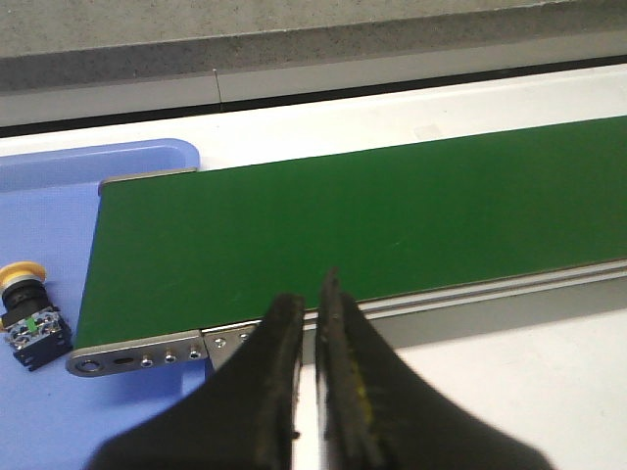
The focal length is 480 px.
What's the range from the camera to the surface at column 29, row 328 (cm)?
~34.4 centimetres
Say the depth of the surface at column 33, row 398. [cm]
~33.7 centimetres
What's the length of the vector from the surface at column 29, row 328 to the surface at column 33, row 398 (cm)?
~4.8 centimetres
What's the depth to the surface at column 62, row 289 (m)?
~0.402 metres
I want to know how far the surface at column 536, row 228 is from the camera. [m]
~0.348 metres
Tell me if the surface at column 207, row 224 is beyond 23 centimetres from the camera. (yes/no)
yes
